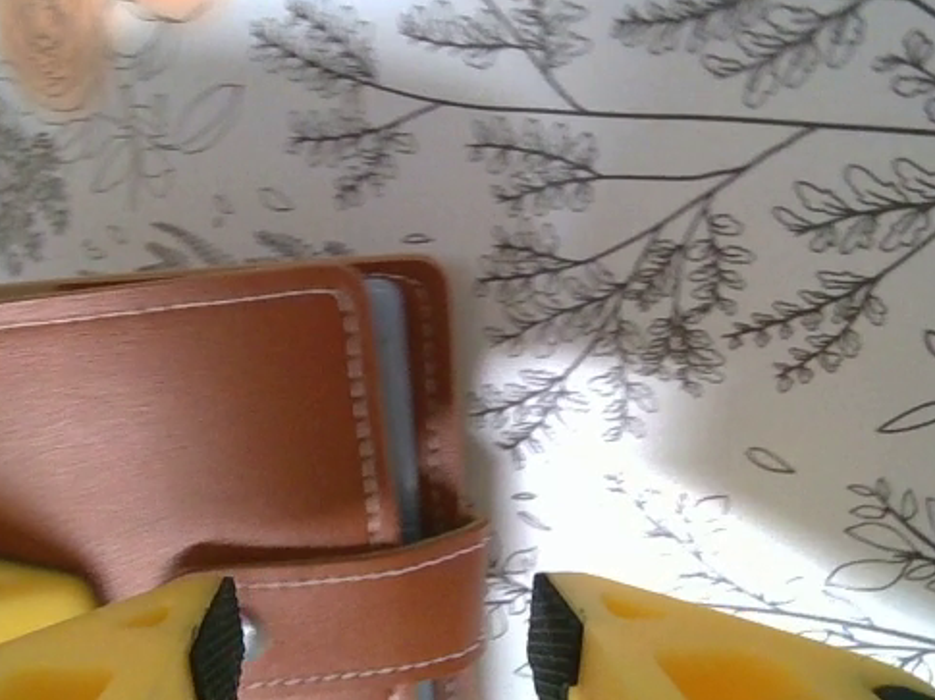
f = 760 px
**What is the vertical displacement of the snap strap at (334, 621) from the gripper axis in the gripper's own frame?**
1.0 centimeters down

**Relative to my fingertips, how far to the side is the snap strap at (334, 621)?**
0.7 centimeters left

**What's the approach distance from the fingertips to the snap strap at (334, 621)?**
0.7 centimeters

